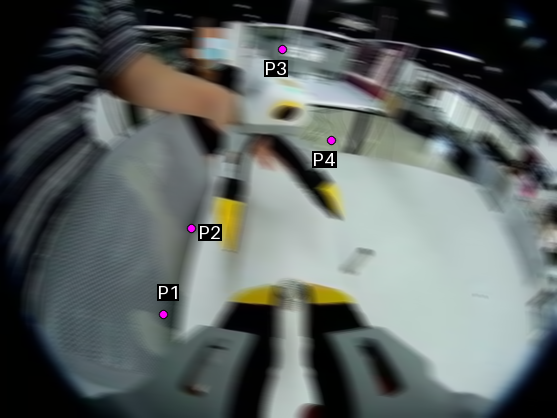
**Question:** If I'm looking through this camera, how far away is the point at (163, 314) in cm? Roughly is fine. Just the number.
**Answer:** 18

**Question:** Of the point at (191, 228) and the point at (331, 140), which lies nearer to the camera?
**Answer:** point at (191, 228)

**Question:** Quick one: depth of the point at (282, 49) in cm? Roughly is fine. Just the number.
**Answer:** 382

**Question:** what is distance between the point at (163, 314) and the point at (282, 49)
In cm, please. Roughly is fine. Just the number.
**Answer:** 584

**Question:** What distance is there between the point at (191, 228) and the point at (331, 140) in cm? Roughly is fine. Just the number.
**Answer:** 241

